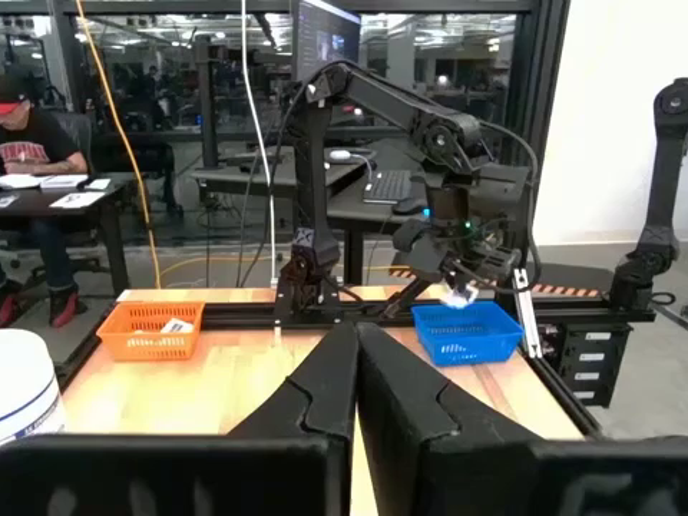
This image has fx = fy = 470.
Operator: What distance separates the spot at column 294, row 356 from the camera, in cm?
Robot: 74.8 centimeters
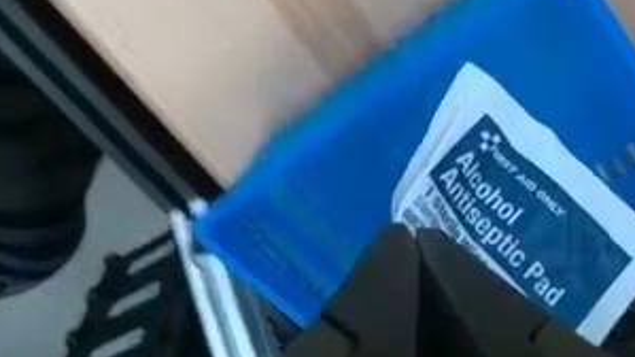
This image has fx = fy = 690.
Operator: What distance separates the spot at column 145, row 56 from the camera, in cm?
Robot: 27.4 centimeters
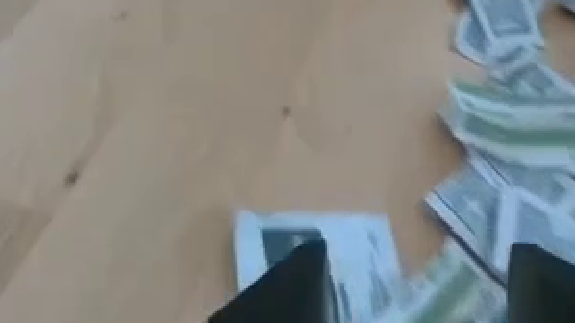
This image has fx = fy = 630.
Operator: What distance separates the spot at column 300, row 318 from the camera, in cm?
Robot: 8.3 centimeters
